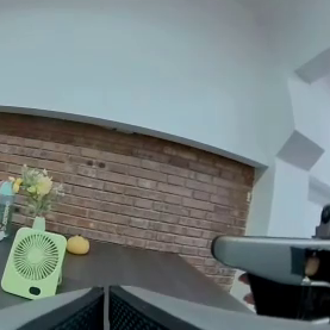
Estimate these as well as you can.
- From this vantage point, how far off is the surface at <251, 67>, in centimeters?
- Approx. 141.6 cm
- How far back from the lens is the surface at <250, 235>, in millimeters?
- Approx. 1219 mm
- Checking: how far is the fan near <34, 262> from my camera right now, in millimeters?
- Approx. 293 mm
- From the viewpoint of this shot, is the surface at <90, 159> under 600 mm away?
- Nope
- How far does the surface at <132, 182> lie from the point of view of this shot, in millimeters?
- Approx. 1055 mm
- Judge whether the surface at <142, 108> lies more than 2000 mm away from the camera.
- Nope
